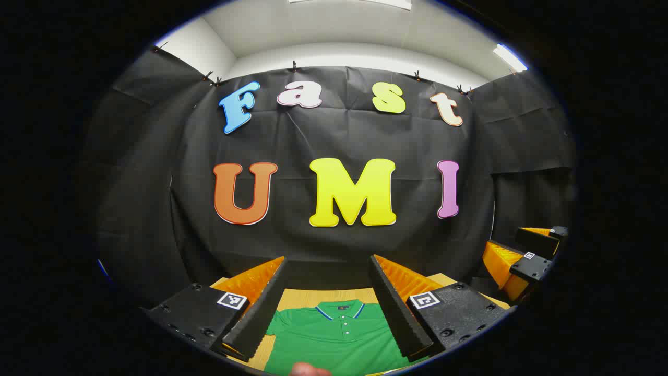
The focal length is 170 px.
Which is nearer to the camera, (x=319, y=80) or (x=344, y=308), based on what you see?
(x=344, y=308)

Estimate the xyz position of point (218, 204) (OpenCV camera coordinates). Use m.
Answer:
(-0.474, 0.066, 0.577)

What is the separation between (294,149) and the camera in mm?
615

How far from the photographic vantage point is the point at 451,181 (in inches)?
23.46

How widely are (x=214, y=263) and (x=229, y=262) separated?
10.0 cm

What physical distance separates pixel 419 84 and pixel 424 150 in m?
0.490

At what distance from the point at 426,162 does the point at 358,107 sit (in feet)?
1.315

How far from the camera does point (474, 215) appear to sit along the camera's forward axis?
59.4 centimetres

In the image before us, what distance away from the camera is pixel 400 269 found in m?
0.106

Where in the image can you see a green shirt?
(334,336)

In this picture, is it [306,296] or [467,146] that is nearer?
[306,296]

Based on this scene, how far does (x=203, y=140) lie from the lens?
59.1 cm

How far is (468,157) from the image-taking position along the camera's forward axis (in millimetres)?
592

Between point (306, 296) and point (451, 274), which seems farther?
point (451, 274)

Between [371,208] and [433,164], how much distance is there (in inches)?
13.73

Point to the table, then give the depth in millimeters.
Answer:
[307, 297], 512 millimeters

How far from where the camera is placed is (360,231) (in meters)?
0.589

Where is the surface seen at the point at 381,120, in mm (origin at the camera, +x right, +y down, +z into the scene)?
(211, -345, 640)

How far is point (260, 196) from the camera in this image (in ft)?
1.935
